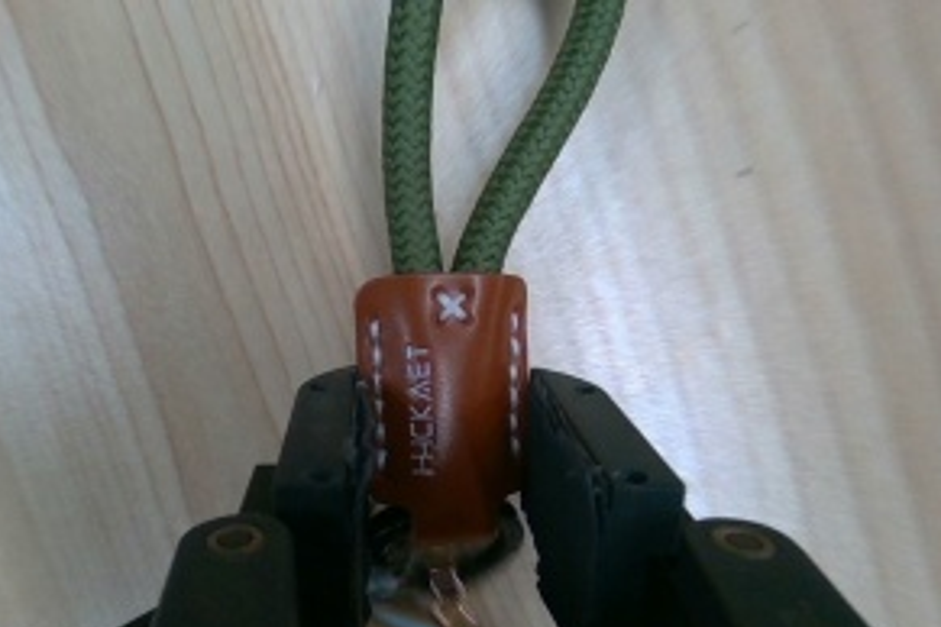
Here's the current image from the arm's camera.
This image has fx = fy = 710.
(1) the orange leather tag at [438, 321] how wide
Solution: approximately 1.9 centimetres
